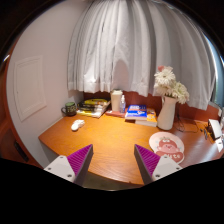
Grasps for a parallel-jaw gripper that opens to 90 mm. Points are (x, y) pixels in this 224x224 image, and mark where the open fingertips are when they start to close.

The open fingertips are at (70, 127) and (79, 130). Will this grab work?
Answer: Yes

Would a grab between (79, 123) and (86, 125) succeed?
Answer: No

